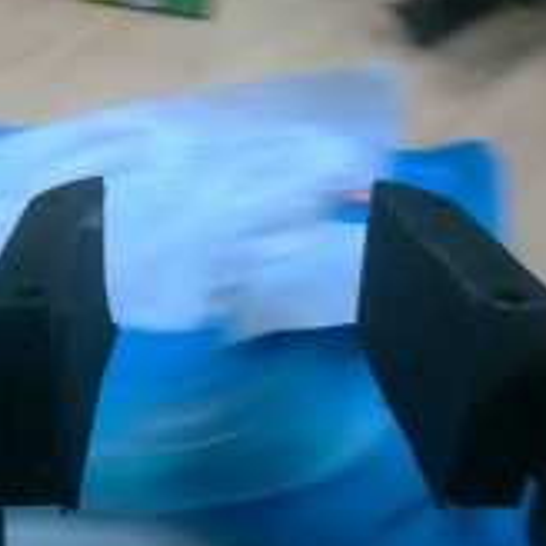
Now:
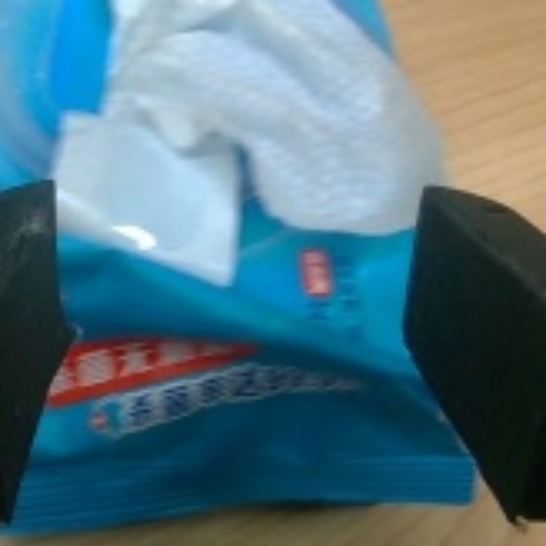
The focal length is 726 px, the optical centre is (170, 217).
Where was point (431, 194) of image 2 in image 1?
on the gripper
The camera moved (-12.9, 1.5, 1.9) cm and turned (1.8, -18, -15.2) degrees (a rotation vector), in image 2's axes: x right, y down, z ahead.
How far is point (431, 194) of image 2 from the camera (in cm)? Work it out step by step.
Same point in image 1: it moves with the camera, so can't triangulate
Depth by eye ≈ 9.8 cm
